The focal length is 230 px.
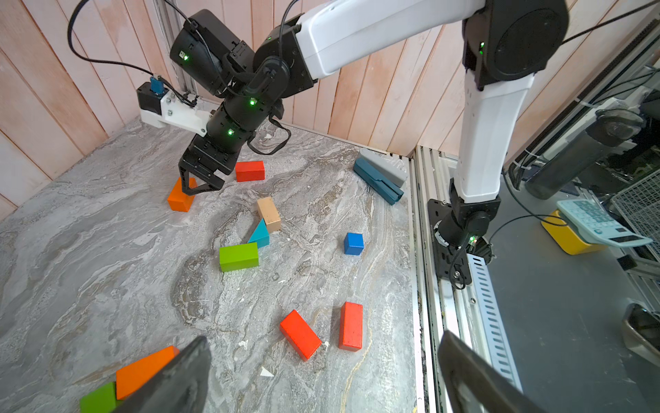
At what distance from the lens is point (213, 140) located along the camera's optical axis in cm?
33.9

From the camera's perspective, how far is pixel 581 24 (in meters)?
0.47

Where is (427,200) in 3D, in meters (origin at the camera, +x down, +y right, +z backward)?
(-0.024, 0.260, -0.578)

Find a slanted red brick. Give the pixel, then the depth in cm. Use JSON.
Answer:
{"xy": [299, 334], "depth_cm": 32.7}

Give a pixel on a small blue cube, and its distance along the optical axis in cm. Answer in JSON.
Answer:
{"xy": [353, 243], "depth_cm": 43.1}

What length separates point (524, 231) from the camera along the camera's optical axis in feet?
1.90

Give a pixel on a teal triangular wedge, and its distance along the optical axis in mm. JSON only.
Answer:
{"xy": [260, 234], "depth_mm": 406}

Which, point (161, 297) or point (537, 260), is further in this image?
point (537, 260)

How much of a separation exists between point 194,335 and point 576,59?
3.071 ft

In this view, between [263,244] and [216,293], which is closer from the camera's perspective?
[216,293]

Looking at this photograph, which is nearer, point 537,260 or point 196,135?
point 196,135

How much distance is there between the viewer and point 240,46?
0.28 metres

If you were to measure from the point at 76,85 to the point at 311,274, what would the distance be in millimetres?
553

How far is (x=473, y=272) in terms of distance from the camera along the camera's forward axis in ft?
1.57

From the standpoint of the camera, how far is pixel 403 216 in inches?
21.07

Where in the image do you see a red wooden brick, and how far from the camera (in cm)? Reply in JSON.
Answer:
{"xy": [250, 171], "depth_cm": 49.2}

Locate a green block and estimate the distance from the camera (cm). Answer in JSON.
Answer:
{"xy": [98, 396], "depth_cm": 25.4}

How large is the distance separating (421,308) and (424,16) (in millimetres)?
401

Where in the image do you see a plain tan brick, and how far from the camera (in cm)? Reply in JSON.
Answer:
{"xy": [268, 214], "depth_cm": 43.7}

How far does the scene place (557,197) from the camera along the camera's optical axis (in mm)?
689

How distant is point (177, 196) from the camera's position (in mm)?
420

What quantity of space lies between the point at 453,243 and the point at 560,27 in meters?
0.35

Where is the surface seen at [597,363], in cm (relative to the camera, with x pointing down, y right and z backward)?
(25.4, 48.9, -41.1)
